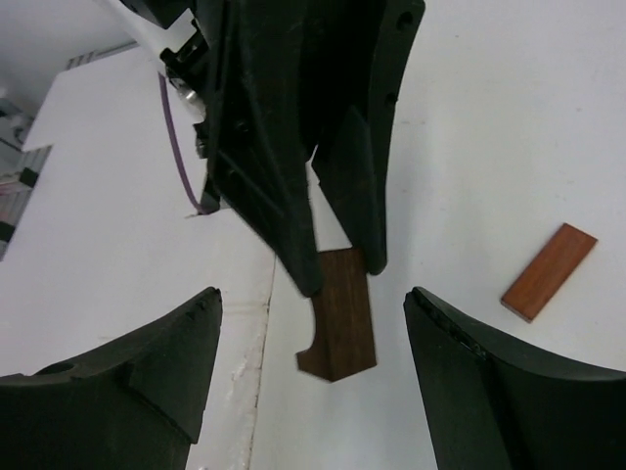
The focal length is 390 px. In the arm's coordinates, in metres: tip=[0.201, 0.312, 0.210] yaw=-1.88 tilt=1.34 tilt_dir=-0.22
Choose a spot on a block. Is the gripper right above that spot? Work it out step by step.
Block: pixel (342, 323)
Going straight down, the gripper lands at: (337, 318)
Gap right in the image ~ 0.001 m
Gap up in the image ~ -0.002 m
Image right, in the arm's axes = (cos(yaw), sin(yaw)) = (cos(-1.88), sin(-1.88)) = (-0.304, -0.953)
Image up, in the arm's axes = (-sin(yaw), cos(yaw)) = (0.953, -0.304)
Move = gap right * image right + gap up * image up = 0.001 * (-0.304, -0.953) + (-0.002) * (0.953, -0.304) = (-0.002, 0.000) m
New position = tip + move = (0.201, 0.312) + (-0.002, 0.000) = (0.199, 0.312) m
Distance to move = sqrt((-0.002)**2 + 0.000**2) = 0.002 m
Lined up (within 0.02 m)? 0.002 < 0.02, so yes
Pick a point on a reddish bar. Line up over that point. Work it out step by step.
Reddish bar: pixel (549, 271)
Going straight down, the gripper lands at: (337, 318)
Gap right in the image ~ 0.128 m
Gap up in the image ~ 0.070 m
Image right, in the arm's axes = (cos(yaw), sin(yaw)) = (cos(-1.88), sin(-1.88)) = (-0.304, -0.953)
Image up, in the arm's axes = (-sin(yaw), cos(yaw)) = (0.953, -0.304)
Move = gap right * image right + gap up * image up = 0.128 * (-0.304, -0.953) + 0.070 * (0.953, -0.304) = (0.028, -0.143) m
New position = tip + move = (0.201, 0.312) + (0.028, -0.143) = (0.229, 0.169) m
Distance to move = sqrt(0.028**2 + (-0.143)**2) = 0.146 m
Lined up already (within 0.02 m)? 0.146 >= 0.02, so no
